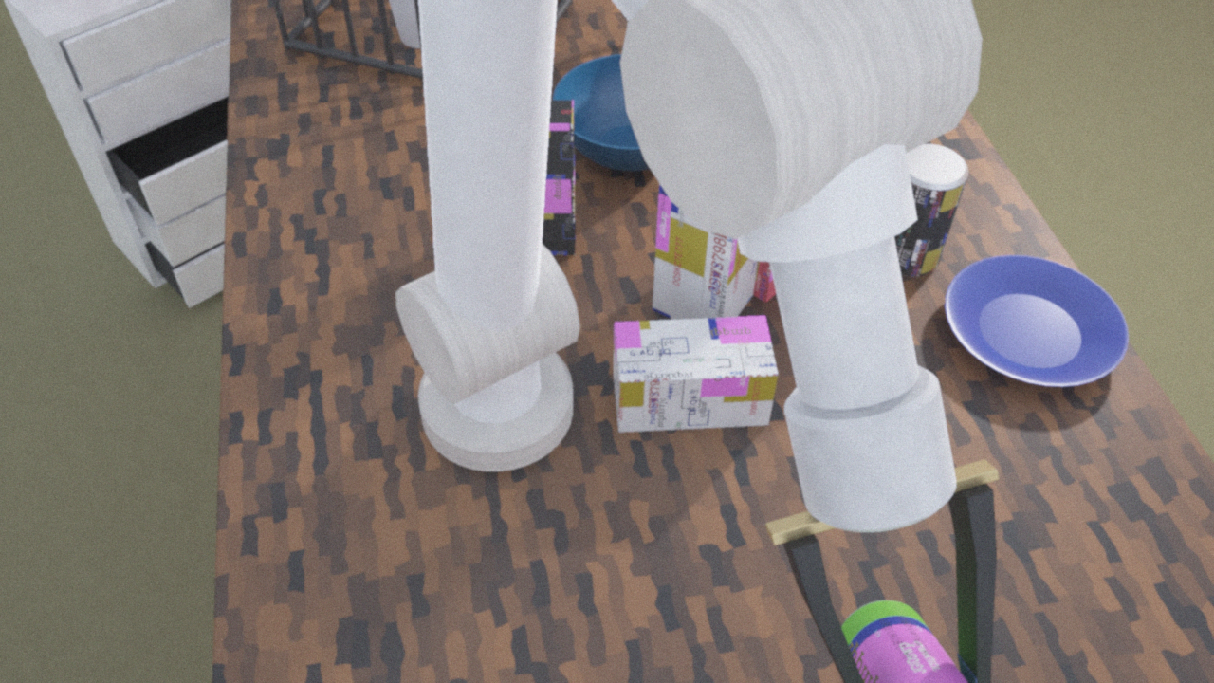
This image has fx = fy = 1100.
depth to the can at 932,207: 1030 millimetres
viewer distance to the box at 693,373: 928 millimetres
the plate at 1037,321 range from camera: 1061 millimetres
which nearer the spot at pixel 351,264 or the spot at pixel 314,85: The spot at pixel 351,264
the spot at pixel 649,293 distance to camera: 1087 millimetres
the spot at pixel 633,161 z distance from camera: 1152 millimetres
